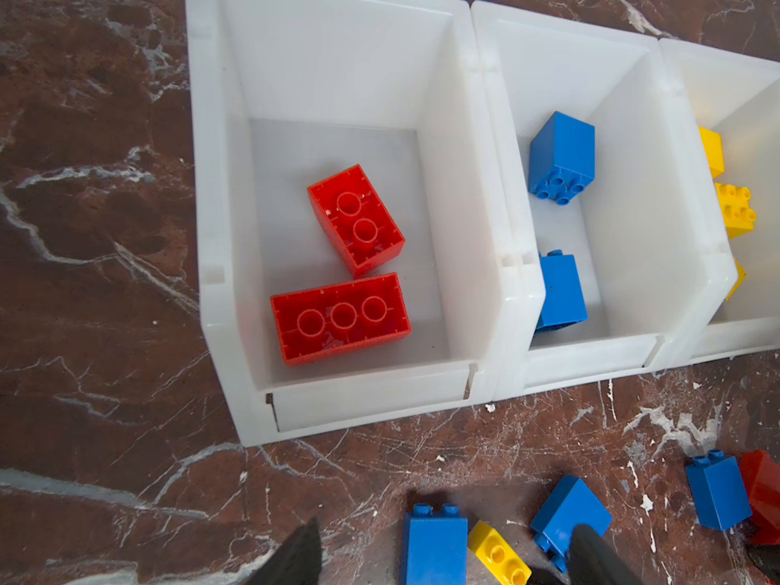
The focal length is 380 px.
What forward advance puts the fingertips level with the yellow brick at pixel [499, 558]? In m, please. 0.062 metres
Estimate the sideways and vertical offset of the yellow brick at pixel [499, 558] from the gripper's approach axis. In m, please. right: 0.029 metres, then down: 0.097 metres
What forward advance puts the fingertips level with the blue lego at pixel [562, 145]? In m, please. 0.205 metres
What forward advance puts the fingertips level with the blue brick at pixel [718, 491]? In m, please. 0.118 metres
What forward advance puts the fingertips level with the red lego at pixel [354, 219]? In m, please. 0.146 metres
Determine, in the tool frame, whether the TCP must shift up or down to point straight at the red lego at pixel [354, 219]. up
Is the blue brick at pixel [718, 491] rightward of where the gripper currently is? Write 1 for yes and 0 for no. 1
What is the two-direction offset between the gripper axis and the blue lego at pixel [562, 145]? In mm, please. right: 78 millimetres, then up: 80 millimetres
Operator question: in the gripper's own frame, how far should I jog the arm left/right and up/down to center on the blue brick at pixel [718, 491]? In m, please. right: 0.186 metres, then down: 0.115 metres
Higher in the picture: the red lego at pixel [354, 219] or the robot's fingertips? the red lego at pixel [354, 219]
